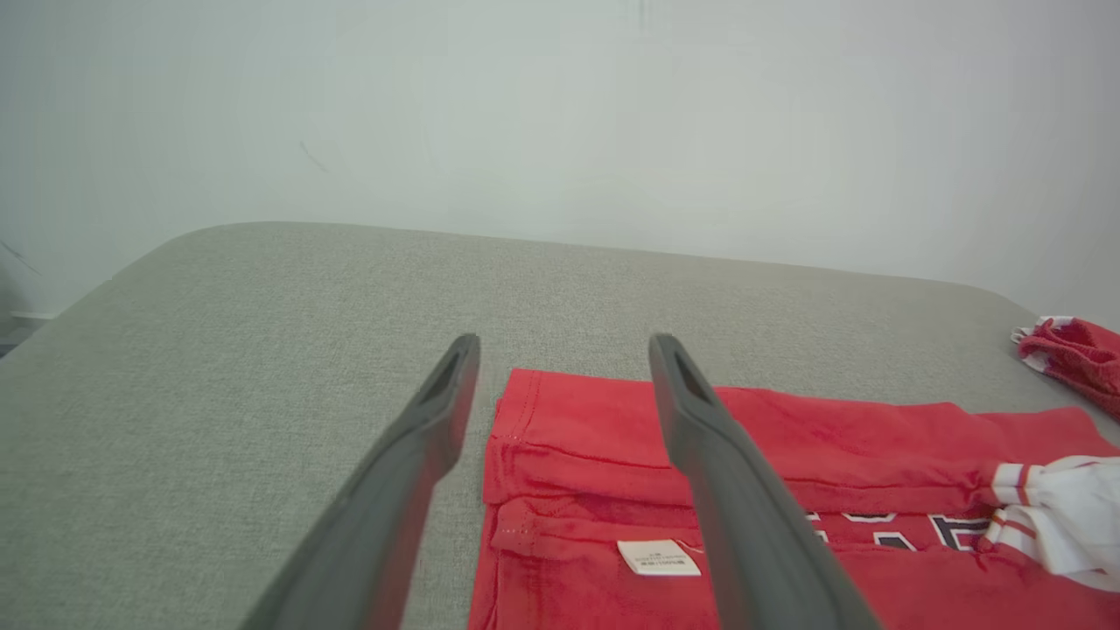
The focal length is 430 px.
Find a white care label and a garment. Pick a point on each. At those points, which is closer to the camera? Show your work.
White care label: at (654, 556), depth ~ 16.8 cm
Garment: at (885, 466), depth ~ 22.6 cm
Depths: 16.8 < 22.6
Answer: white care label
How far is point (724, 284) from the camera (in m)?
0.415
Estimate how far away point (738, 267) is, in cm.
47.0
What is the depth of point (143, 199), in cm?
56.4
